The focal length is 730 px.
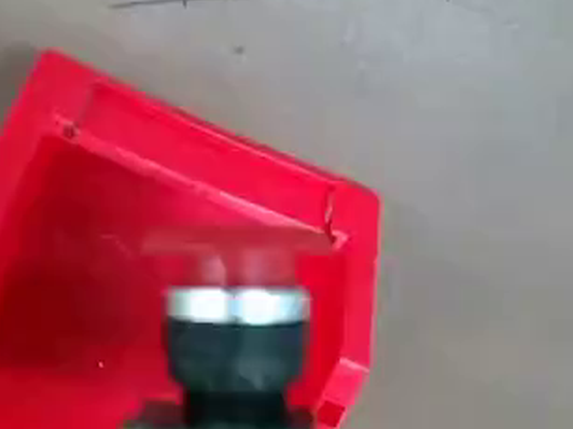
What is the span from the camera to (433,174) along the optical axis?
0.26 m

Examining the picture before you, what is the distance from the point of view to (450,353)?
0.28m

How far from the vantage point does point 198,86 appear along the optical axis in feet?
0.80

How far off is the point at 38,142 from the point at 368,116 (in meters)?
0.12

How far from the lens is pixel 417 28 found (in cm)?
24.9

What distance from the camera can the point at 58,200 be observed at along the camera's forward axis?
0.789 feet

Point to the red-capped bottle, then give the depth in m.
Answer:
(228,359), 0.138 m

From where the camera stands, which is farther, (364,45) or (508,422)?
(508,422)

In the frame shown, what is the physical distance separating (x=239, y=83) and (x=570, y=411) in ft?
0.63

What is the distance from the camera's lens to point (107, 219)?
0.24 meters

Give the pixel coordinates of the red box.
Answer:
(38,413)

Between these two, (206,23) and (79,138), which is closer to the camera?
(79,138)

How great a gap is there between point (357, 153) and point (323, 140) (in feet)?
0.04

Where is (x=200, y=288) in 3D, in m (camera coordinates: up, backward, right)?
(-0.014, -0.141, -0.017)

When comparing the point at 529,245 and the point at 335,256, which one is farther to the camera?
the point at 529,245

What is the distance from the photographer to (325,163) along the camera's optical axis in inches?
10.09

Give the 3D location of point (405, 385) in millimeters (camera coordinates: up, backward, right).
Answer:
(-68, -285, 47)

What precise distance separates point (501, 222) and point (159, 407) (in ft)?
0.56

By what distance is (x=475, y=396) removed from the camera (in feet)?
0.95
